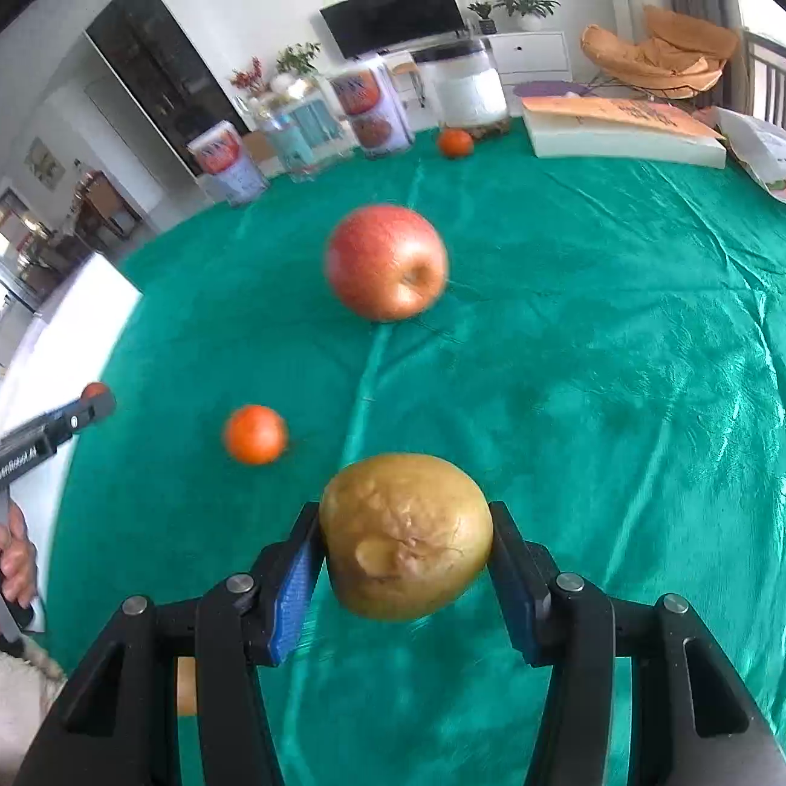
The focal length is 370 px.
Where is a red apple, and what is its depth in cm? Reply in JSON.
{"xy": [387, 268], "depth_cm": 18.1}
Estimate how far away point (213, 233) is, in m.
0.40
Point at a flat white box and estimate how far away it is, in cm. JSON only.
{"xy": [620, 130], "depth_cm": 21.5}
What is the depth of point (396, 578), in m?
0.08
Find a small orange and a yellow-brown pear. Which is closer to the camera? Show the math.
Small orange: pixel (255, 434), depth: about 18.0 cm
Yellow-brown pear: pixel (405, 544), depth: about 8.3 cm
Compare the depths: 8.3 < 18.0
Closer to the camera: yellow-brown pear
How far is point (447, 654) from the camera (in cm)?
12.7
